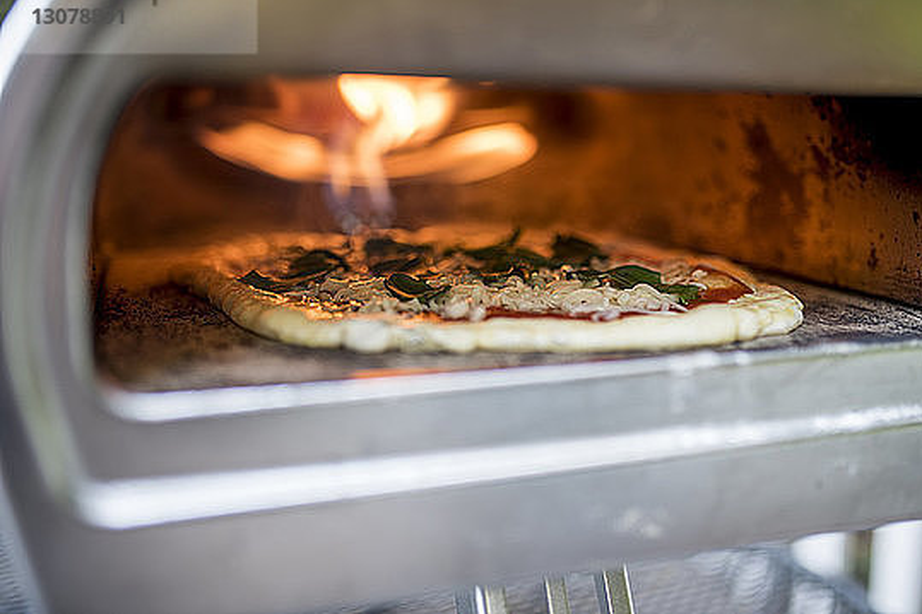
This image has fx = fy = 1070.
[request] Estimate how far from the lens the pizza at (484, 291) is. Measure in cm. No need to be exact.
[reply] 48 centimeters
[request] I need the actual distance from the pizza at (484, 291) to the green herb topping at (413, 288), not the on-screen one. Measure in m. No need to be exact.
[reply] 0.03 meters
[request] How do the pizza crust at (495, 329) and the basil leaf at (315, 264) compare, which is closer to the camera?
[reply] the pizza crust
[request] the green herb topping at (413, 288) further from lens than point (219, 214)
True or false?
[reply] false
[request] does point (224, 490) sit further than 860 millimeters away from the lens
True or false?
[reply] false
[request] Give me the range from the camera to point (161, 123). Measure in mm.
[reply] 686 millimeters
